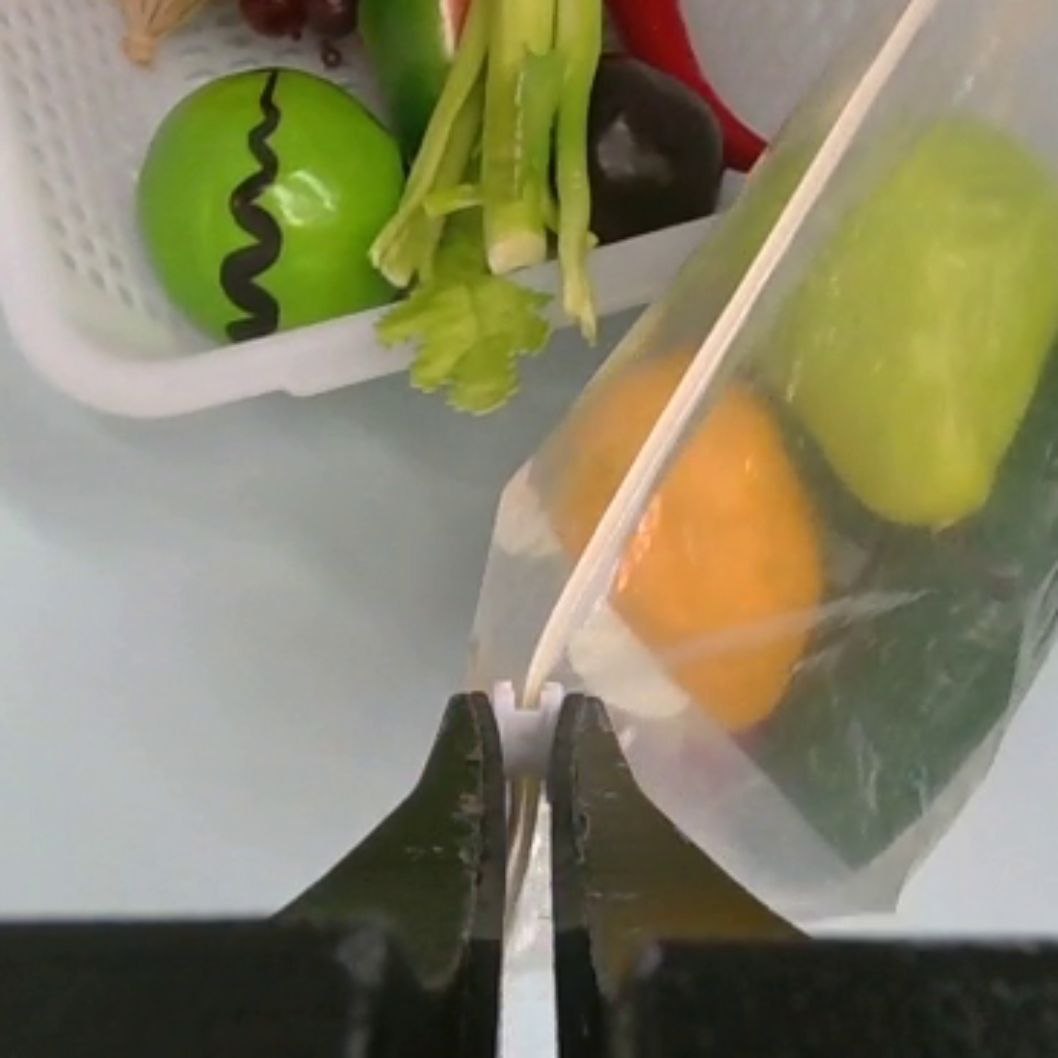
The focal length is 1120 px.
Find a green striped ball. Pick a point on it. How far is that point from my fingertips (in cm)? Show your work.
Where the fingertips would meet: pixel (532, 703), depth ~ 14.9 cm
Green striped ball: pixel (264, 203), depth ~ 30.6 cm
Forward = object depth - fingertip depth = 30.6 - 14.9 = 15.7 cm
Right of the fingertips ~ -7.5 cm
Down from the fingertips ~ -11.8 cm
Total distance = sqrt(forward**2 + right**2 + down**2) = sqrt(15.7**2 + (-7.5)**2 + (-11.8)**2) = 21.0 cm
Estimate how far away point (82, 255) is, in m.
0.307
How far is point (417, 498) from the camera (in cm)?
38.3
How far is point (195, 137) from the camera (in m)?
0.311
